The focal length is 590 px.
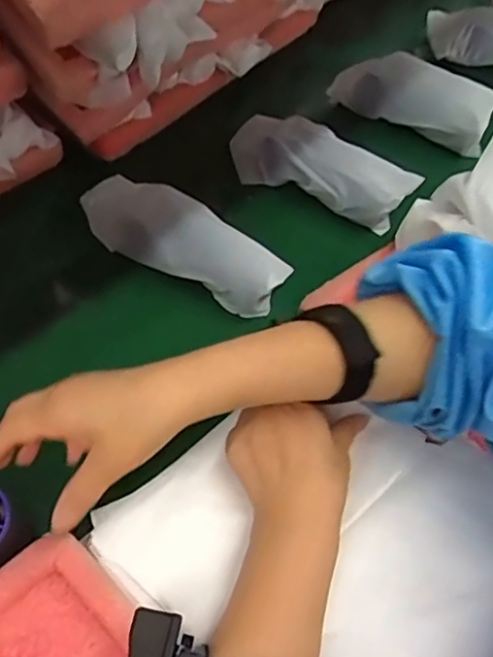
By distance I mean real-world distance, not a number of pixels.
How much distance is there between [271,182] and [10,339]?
1.173 feet

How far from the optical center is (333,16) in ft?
3.026

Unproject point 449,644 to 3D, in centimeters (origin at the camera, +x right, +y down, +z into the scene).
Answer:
(12.4, 19.5, 35.3)

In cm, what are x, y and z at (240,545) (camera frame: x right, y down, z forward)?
(-0.5, 14.8, 38.8)

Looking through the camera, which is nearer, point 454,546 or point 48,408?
point 48,408

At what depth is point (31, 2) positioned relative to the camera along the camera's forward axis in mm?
496

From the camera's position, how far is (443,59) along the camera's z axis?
2.786 feet

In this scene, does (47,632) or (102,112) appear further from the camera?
(102,112)

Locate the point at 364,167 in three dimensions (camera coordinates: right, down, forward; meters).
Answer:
(0.119, -0.163, 0.631)

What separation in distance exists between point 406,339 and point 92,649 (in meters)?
0.279

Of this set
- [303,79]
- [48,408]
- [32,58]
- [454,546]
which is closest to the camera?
[48,408]

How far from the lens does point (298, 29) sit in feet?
2.910

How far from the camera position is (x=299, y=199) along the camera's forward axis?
665 mm

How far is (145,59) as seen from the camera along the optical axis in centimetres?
58.0

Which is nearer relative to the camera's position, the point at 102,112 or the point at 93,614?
the point at 93,614

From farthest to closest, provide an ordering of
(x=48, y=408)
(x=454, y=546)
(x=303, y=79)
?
(x=303, y=79) → (x=454, y=546) → (x=48, y=408)

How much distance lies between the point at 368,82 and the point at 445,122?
103 millimetres

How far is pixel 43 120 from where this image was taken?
63.2 cm

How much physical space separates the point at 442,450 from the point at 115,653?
0.271 meters

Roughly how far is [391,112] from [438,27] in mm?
230

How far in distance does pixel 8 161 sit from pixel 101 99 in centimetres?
11.9

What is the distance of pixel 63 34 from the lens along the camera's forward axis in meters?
0.515

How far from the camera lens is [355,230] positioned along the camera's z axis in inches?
25.75
